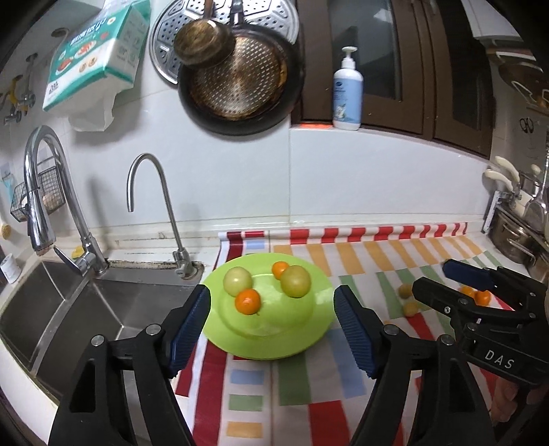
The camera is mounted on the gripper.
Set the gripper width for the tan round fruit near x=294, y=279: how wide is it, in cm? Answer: Around 4.8 cm
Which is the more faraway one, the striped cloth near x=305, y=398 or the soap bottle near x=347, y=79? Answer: The soap bottle
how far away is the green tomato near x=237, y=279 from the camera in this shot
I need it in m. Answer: Around 0.323 m
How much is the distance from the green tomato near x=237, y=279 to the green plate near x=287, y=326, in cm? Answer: Around 10.5 cm
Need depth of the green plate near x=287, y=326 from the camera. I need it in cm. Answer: Around 28.4 cm
